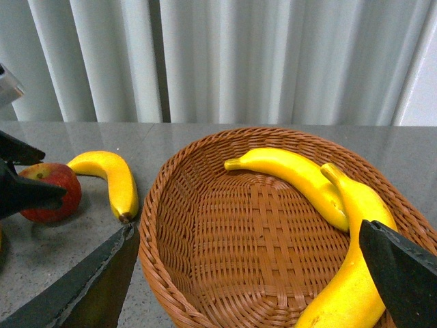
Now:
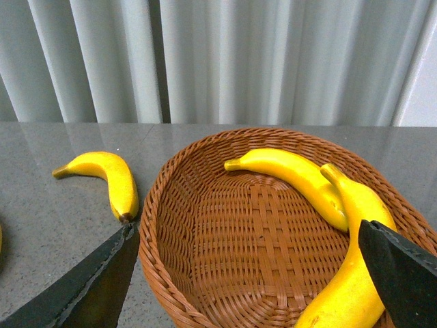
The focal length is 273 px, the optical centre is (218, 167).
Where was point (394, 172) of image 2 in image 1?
[394, 172]
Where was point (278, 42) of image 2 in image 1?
[278, 41]
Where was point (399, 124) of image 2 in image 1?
[399, 123]
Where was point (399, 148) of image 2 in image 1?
[400, 148]
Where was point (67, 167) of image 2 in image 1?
[66, 166]
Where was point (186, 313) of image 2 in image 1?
[185, 313]
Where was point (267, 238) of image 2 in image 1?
[267, 237]
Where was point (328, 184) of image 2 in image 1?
[328, 183]
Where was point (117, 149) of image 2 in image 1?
[117, 149]
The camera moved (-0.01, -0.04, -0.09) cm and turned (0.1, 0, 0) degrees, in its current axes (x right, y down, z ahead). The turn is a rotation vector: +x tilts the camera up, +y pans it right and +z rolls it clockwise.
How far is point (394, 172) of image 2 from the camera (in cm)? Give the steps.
Match in image 1: (394, 172)
Lens distortion: small
With the camera's turn undone = (394, 172) rotated by (-0.1, 0, 0) degrees = (394, 172)
Disparity in x = 394 - 394 = 0 px, too small to triangulate
Depth ~ 44.1 cm
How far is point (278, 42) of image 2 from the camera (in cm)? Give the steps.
Match in image 1: (278, 41)
Lens distortion: small
With the camera's turn undone = (278, 41) rotated by (-0.1, 0, 0) degrees = (278, 42)
Disparity in x = 278 - 278 = 0 px, too small to triangulate
Depth ~ 54.9 cm
